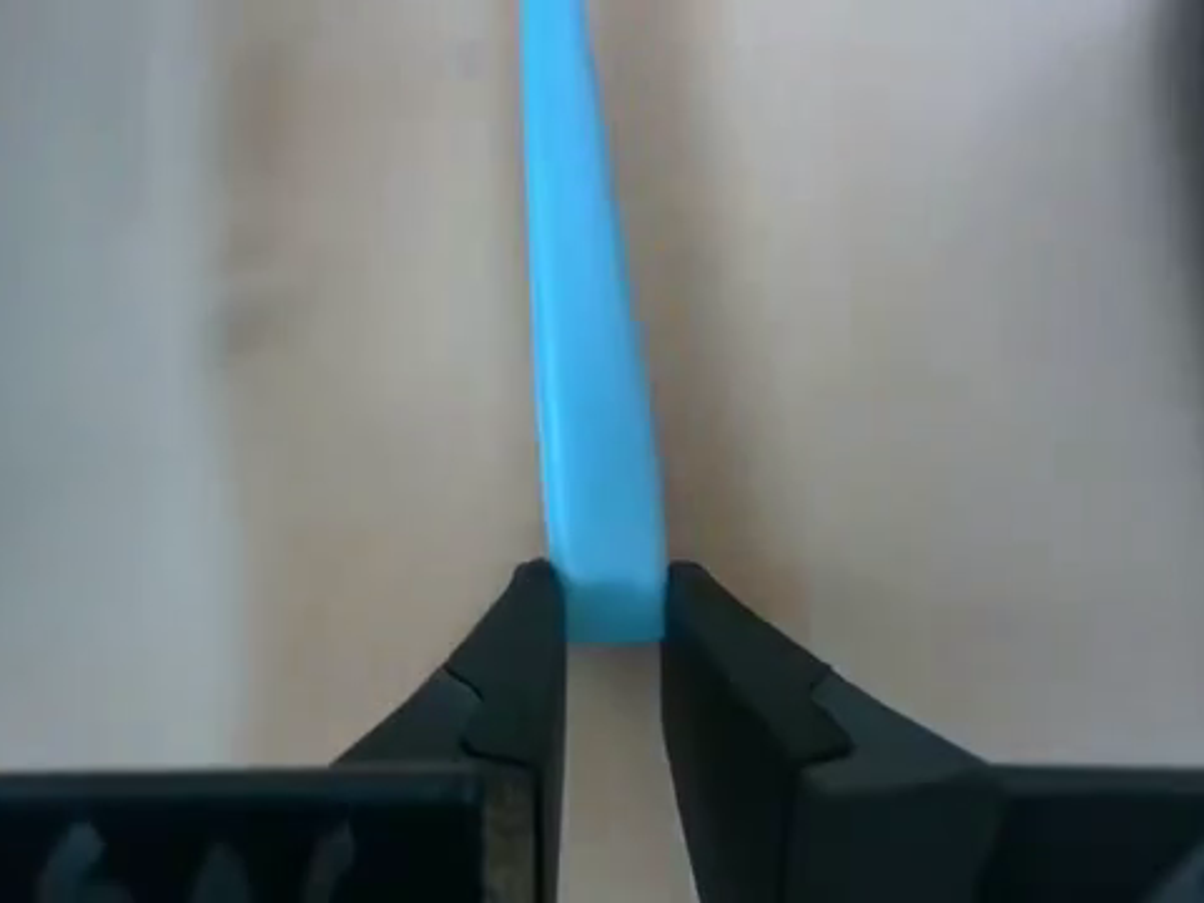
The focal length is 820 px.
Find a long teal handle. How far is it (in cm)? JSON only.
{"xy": [593, 400], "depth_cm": 9.7}
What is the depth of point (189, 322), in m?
0.11
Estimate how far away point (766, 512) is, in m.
0.10
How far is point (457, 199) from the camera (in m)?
0.10
